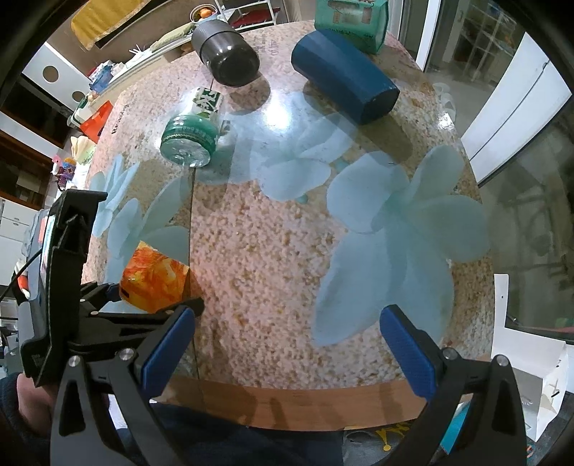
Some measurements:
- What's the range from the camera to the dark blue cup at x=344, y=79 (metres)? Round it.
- About 0.17 m from the camera.
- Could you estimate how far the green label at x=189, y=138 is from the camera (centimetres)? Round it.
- Depth: 18 cm.
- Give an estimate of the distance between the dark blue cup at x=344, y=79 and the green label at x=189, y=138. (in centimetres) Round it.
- That's roughly 16 cm.
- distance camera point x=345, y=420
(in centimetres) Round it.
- About 16 cm from the camera.
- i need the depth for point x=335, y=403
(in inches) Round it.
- The camera is 7 in from point x=335, y=403.
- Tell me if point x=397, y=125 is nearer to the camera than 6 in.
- no
